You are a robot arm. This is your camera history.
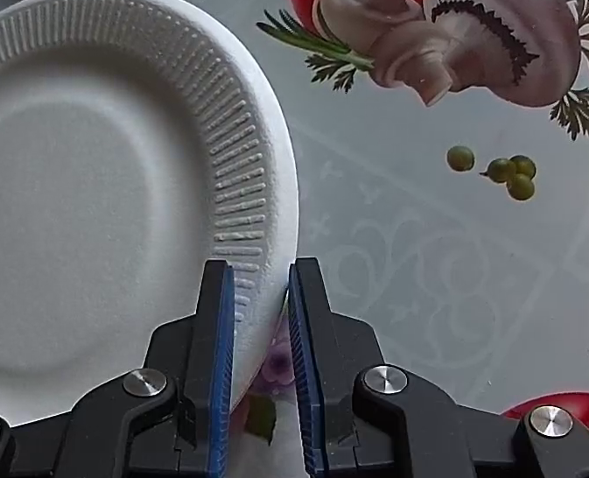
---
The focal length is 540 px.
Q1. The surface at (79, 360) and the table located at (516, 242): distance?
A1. 12.6 cm

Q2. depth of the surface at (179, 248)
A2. 14.7 cm

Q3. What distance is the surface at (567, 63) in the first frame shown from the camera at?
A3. 14.0 cm

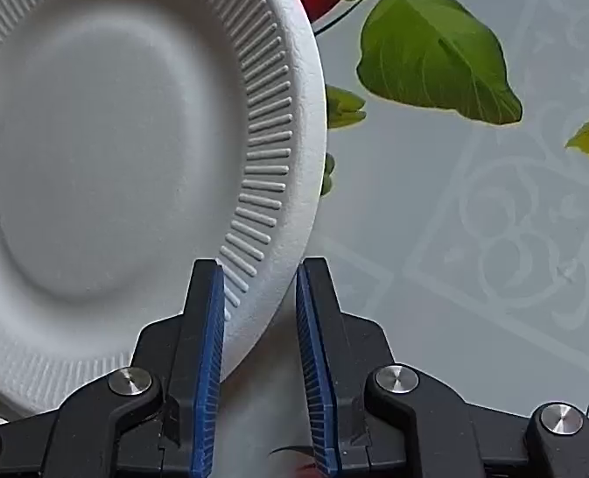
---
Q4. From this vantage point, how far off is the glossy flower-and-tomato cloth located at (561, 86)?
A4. 11.9 cm

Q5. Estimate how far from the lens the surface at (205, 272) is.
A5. 11.7 cm

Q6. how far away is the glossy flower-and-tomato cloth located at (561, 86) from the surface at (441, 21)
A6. 3.8 cm

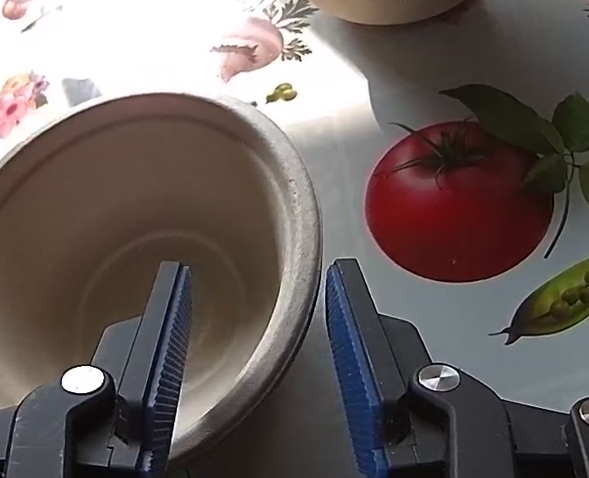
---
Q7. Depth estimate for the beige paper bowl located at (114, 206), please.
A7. 19.0 cm

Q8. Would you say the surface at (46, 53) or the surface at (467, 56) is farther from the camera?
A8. the surface at (46, 53)

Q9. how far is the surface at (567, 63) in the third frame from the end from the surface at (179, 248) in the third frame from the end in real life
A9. 12.5 cm

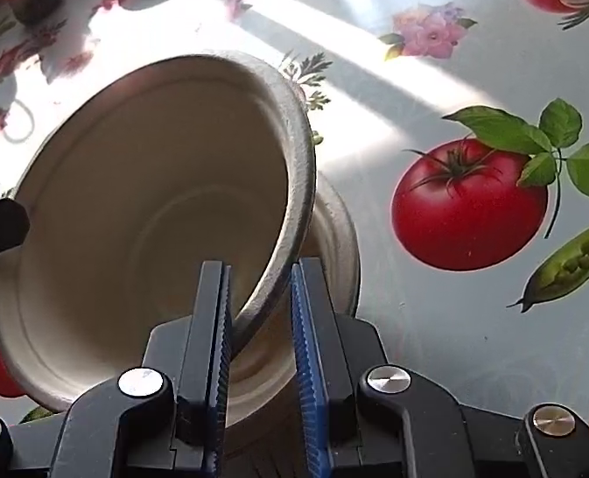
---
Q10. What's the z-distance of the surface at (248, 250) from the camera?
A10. 18.7 cm

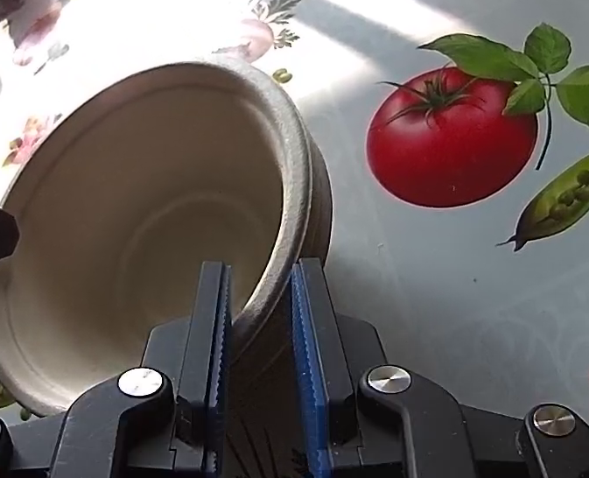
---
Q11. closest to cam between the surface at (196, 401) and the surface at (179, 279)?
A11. the surface at (196, 401)

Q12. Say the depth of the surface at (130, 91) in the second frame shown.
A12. 16.3 cm

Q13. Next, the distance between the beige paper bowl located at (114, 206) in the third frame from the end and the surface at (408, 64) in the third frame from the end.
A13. 13.8 cm

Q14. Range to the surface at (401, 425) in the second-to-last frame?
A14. 7.7 cm

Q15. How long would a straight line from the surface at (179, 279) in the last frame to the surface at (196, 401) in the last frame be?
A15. 11.9 cm

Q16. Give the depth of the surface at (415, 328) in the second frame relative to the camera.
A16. 12.4 cm

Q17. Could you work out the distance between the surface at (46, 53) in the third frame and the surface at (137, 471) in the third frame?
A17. 30.9 cm

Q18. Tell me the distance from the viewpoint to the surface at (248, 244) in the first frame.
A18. 13.4 cm

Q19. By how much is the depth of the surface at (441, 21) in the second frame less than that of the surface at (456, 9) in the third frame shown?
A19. 10.0 cm

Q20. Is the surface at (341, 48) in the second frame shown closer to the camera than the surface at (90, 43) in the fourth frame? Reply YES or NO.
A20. YES

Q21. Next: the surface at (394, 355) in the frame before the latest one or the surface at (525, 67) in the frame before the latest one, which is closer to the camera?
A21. the surface at (394, 355) in the frame before the latest one

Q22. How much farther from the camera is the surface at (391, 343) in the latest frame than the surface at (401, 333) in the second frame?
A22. 4.9 cm

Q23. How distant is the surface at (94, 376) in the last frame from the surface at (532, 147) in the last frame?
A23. 17.4 cm

